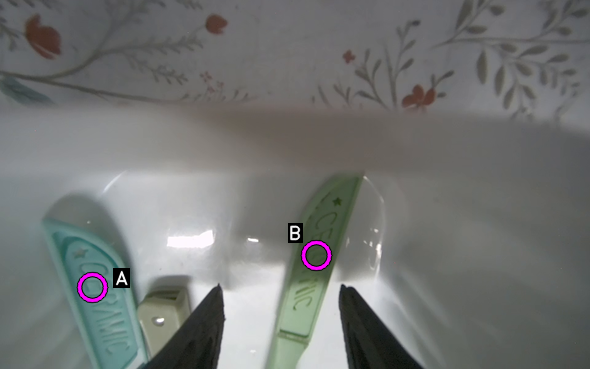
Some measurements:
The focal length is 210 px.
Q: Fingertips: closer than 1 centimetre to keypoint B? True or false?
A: False.
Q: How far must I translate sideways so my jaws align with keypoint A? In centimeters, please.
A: Left by 8.0 centimetres.
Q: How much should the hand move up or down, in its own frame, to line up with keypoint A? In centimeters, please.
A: Up by 1.4 centimetres.
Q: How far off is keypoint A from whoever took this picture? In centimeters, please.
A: 8.4 centimetres.
